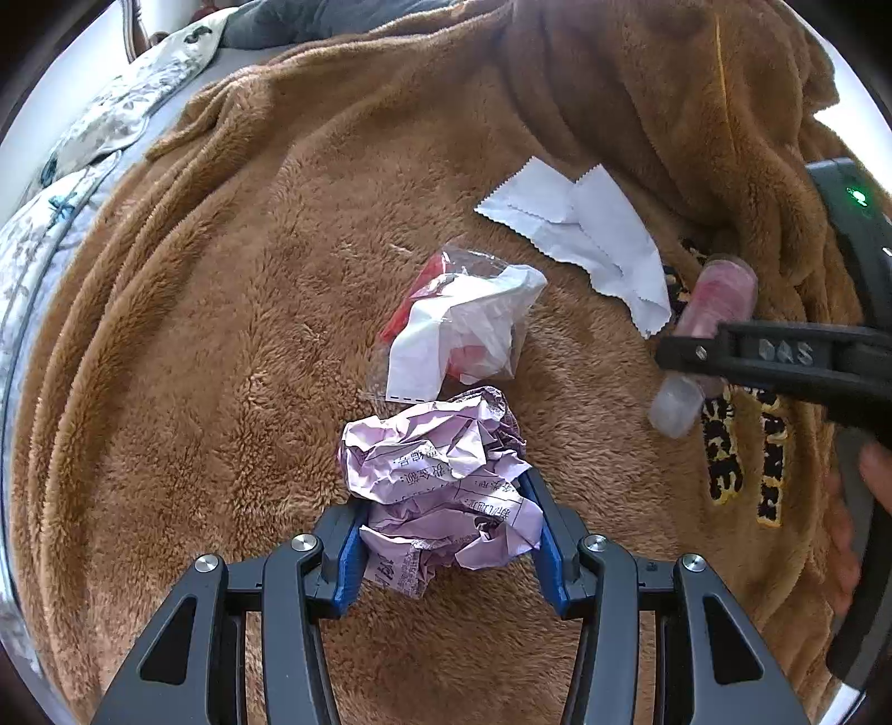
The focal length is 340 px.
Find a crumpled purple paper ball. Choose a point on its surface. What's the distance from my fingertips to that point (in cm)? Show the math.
Where the fingertips would meet: pixel (447, 476), depth ≈ 13.1 cm
Crumpled purple paper ball: pixel (441, 480), depth ≈ 8.3 cm
Ahead = object depth − fingertip depth = 8.3 − 13.1 = -4.8 cm
Right of the fingertips ≈ -0.1 cm
Down from the fingertips ≈ -1.2 cm
Straight-line distance = √(ahead² + right² + down²) = √((-4.8)² + (-0.1)² + (-1.2)²) = 4.9 cm
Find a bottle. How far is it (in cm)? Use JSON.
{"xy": [720, 296], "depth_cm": 14.3}
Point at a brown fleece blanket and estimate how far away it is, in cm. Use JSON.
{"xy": [223, 335], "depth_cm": 15.4}
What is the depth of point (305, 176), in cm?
19.1
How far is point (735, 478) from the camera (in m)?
0.170
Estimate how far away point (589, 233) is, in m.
0.204
